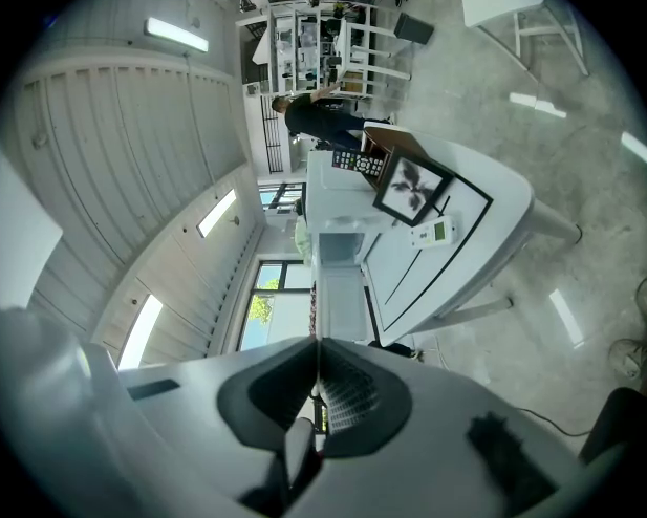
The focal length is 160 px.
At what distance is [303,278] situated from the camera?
141.90 inches

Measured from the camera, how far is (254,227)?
427.8 centimetres

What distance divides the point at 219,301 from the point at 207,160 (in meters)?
2.461

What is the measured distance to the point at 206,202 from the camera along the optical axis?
2.169 metres

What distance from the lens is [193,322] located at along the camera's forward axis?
1.816 m

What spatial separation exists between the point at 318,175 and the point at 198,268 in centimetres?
252.7

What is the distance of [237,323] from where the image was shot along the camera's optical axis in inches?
102.92

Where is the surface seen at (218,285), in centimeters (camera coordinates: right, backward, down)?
(-191.5, -255.9, 48.9)

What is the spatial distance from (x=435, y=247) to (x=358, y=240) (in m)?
0.423

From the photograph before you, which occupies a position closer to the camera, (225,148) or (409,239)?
(409,239)

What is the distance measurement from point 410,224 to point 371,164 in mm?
161

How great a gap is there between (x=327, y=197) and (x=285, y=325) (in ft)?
9.707

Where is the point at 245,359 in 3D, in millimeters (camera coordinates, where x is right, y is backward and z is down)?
(-40, -69, 52)

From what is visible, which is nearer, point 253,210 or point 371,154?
point 371,154

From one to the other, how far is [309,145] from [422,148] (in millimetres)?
5247

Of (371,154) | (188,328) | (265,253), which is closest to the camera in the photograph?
(371,154)

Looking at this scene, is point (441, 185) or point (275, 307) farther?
point (275, 307)

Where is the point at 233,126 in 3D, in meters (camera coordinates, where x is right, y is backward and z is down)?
(-1.970, -2.577, -2.917)

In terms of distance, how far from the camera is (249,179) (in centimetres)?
346.9

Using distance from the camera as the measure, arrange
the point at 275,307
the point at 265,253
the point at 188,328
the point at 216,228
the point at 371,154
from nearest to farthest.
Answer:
the point at 371,154
the point at 188,328
the point at 216,228
the point at 275,307
the point at 265,253

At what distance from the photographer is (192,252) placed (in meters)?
1.908

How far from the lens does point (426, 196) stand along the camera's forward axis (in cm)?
25.5

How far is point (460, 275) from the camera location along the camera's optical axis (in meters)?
0.207
